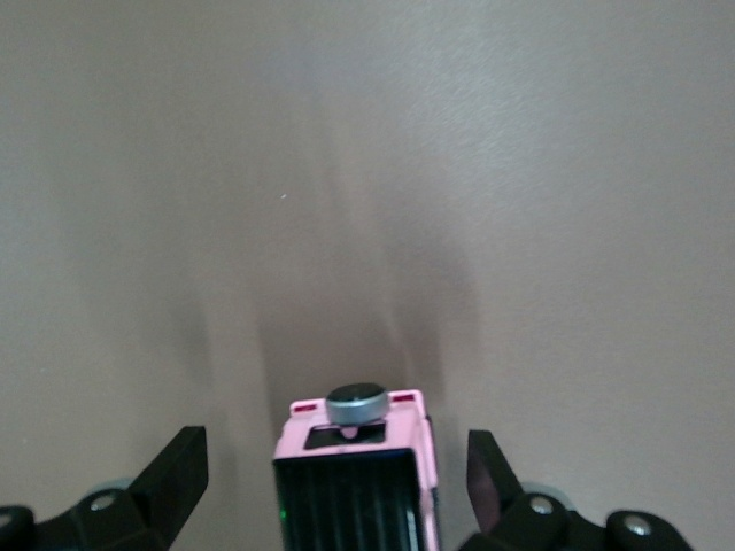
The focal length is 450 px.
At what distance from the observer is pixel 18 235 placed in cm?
18.9

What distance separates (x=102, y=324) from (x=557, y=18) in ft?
0.727

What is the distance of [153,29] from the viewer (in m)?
0.182

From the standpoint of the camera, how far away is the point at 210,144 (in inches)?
7.14

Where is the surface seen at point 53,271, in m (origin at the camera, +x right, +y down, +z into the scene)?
(-0.136, -0.003, 0.188)

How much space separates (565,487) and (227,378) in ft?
0.468

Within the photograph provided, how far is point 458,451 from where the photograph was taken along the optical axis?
6.97 inches

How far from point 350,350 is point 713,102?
16.8 centimetres

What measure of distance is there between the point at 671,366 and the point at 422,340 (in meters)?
0.096

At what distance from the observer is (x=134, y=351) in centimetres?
18.7

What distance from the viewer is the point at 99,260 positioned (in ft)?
0.612

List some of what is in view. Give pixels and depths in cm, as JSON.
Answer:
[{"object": "jeep", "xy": [357, 483], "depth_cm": 12.4}]

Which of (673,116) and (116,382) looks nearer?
(673,116)

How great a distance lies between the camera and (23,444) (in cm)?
19.2

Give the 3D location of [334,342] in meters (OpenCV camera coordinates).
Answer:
(-0.014, 0.026, 0.180)

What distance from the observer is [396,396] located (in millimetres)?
166
